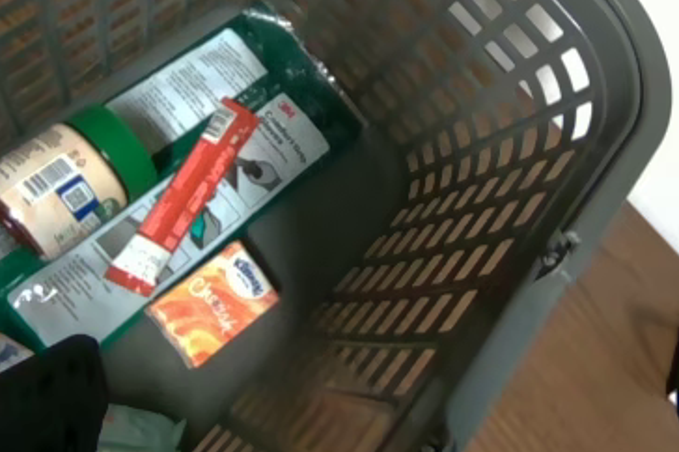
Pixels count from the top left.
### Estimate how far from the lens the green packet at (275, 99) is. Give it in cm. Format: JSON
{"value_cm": 49.2}

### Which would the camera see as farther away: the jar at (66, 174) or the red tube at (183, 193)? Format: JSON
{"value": "red tube"}

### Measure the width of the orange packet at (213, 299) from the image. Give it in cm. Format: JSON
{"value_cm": 5.1}

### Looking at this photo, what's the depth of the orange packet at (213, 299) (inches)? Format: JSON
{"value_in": 16.2}

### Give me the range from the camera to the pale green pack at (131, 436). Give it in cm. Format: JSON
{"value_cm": 36.2}

